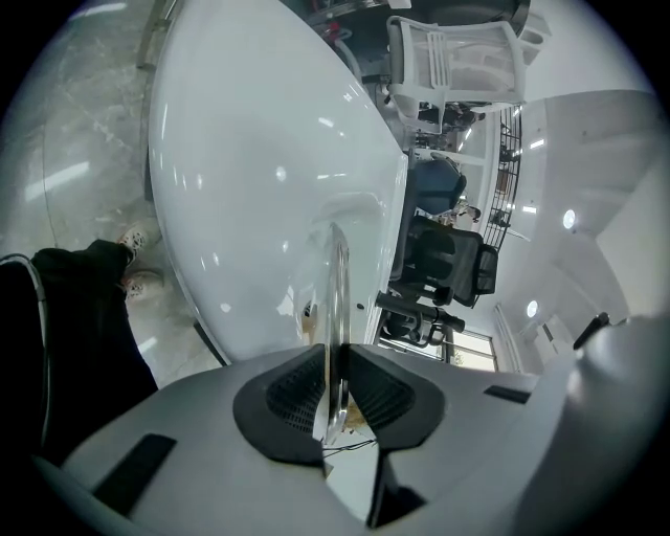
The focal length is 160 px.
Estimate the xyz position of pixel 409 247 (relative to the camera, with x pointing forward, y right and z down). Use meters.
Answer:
(0.996, 0.490, -0.116)

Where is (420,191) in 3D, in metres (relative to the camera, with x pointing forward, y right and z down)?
(0.819, 0.494, -0.435)

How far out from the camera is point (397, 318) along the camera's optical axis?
4.961ft

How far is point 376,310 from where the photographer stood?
0.42 m

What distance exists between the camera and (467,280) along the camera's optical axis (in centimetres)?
84.4

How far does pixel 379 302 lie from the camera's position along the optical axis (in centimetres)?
38.3

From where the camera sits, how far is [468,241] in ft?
2.84

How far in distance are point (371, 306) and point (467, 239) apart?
97.2 centimetres

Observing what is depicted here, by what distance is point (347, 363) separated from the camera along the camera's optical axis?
94 mm

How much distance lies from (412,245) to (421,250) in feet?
0.21

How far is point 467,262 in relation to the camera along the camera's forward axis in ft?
2.80

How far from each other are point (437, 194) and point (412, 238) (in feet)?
1.05

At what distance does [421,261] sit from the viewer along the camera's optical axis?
94.9 centimetres

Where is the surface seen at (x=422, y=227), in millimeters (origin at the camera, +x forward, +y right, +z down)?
(961, 570, -247)

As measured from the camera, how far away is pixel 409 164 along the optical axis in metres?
0.82

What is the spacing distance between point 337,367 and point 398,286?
0.98 metres

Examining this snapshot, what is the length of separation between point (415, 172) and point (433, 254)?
0.54 metres

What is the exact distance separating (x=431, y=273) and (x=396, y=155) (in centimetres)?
87.5
